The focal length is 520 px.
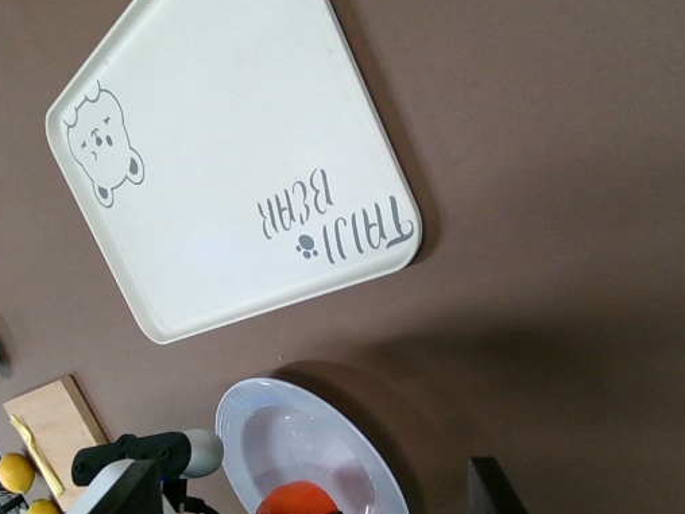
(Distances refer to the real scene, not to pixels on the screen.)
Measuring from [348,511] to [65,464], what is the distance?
2.120 feet

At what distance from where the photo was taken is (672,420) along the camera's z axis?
0.28 meters

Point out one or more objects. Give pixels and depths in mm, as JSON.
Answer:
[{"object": "plate", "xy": [375, 497], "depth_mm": 425}]

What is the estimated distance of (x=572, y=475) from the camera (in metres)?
0.33

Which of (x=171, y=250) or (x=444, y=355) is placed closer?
(x=444, y=355)

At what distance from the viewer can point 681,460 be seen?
28.7 cm

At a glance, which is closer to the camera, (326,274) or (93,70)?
(326,274)

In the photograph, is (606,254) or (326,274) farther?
(326,274)

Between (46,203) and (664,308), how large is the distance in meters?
0.65

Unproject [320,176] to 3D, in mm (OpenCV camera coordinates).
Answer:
(-16, -57, 371)

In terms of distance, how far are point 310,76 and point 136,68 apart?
0.608 feet

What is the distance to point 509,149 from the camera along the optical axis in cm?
29.1

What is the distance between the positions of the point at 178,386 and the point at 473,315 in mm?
389

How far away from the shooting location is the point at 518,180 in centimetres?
29.3

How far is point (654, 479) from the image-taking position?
300 mm

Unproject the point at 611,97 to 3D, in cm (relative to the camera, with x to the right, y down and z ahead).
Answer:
(13.1, -7.8, 25.4)

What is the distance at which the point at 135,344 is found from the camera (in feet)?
2.03

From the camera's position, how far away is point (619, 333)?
11.26 inches
